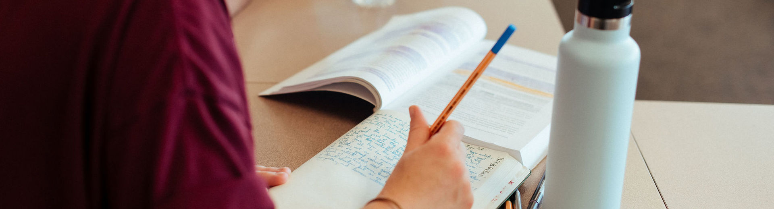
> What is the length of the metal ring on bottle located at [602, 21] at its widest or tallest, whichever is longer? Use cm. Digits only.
4.6
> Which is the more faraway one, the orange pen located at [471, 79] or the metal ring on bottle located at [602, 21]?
orange pen
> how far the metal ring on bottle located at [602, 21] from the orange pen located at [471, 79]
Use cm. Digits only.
16.3
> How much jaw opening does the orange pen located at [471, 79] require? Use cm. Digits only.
0.9
